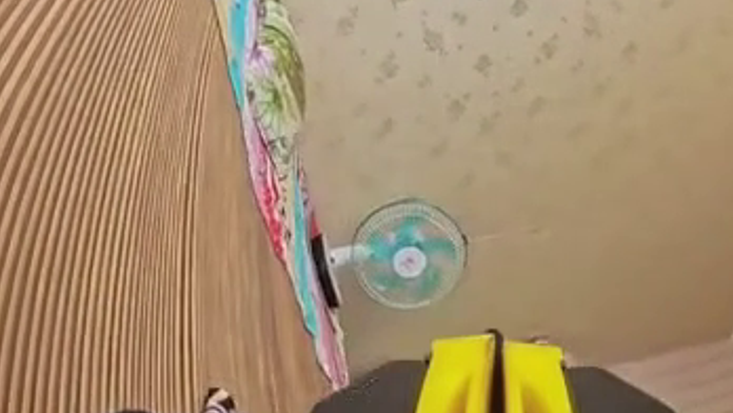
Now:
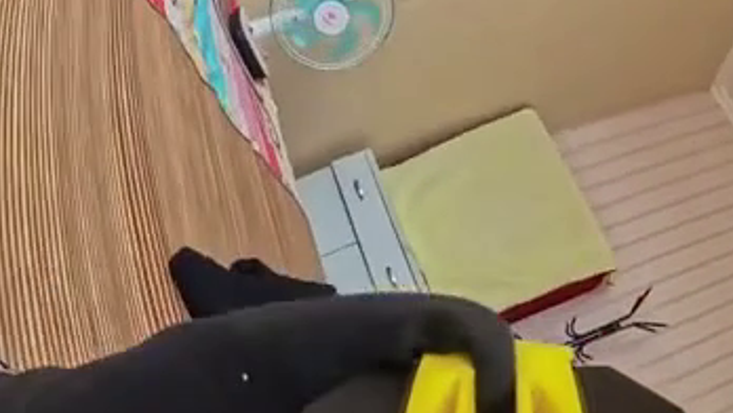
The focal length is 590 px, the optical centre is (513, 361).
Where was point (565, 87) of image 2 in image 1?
[602, 332]
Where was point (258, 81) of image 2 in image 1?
[332, 309]
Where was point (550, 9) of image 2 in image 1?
[598, 263]
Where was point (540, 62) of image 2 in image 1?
[581, 309]
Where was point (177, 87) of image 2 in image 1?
[295, 339]
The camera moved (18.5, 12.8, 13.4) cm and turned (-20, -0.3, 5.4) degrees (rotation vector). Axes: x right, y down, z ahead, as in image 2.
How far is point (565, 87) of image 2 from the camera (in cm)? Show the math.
Match in image 1: (602, 332)
Lens distortion: too large to triangulate
Estimated depth ≈ 323.2 cm
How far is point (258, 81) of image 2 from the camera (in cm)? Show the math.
Match in image 1: (332, 309)
Lens distortion: too large to triangulate
Estimated depth ≈ 185.8 cm
